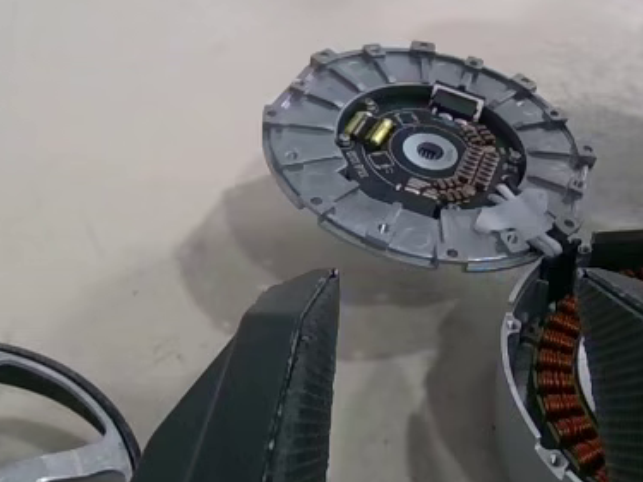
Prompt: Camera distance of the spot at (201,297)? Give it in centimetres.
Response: Somewhere near 19.0 cm.

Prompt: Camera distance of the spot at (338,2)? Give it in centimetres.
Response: Somewhere near 36.1 cm.

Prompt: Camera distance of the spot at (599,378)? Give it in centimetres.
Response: Somewhere near 9.9 cm.

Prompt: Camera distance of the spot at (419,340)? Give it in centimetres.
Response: Somewhere near 17.3 cm.

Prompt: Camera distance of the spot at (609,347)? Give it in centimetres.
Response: Somewhere near 9.1 cm.

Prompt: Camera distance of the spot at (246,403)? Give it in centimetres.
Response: Somewhere near 6.9 cm.

